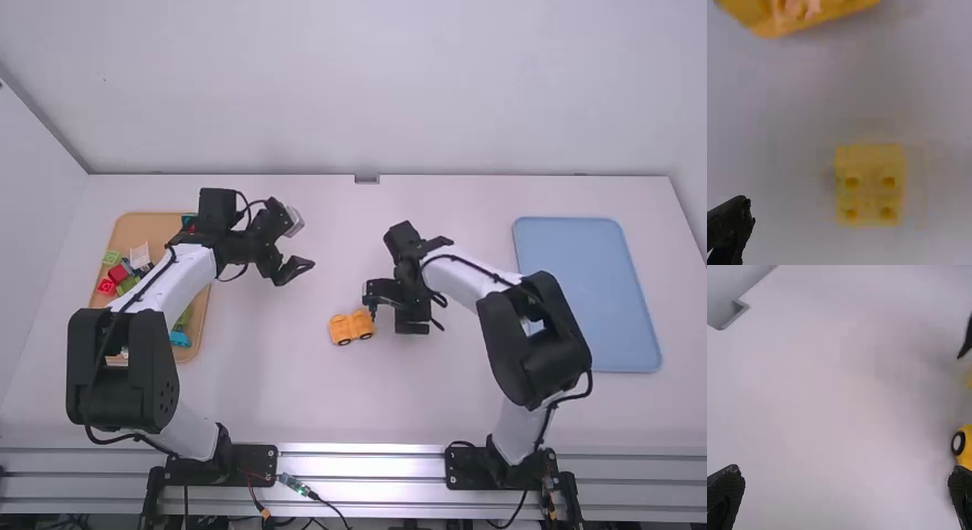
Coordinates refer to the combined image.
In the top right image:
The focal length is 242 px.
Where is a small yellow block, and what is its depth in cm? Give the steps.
Position in the image: (869, 185)
Edges: (870, 144), (870, 226)
Apparent size = 226 - 144 = 82 px
True size ≈ 3.8 cm
Distance from the camera = focal length × true size / apparent size = 242 × 3.8 / 82 = 11.2 cm
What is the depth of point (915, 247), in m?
0.14
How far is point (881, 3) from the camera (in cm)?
9.7
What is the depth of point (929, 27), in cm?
10.0
